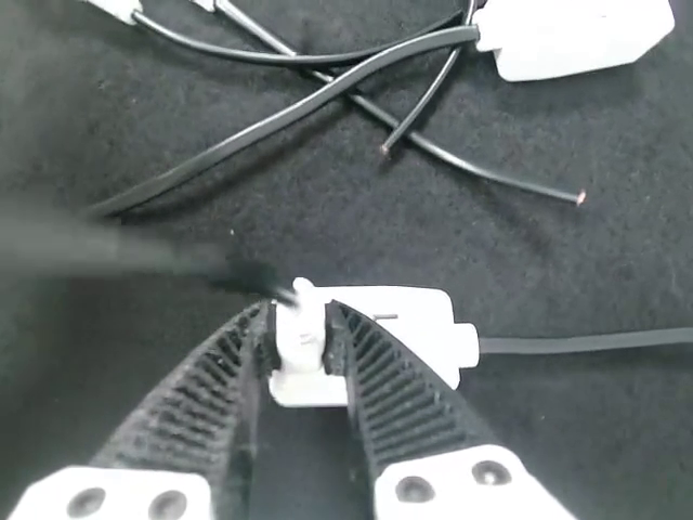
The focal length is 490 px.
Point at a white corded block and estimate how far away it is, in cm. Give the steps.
Pixel: (543, 38)
Edge pixels: (479, 40), (659, 40)
Apparent span = 659 − 479 = 180 px
Actual span ≈ 5.3 cm
Depth = focal length × actual span / apparent span = 490 × 5.3 / 180 = 14.4 cm
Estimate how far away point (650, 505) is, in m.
0.14
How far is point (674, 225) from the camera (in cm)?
15.5
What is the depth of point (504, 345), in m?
0.15
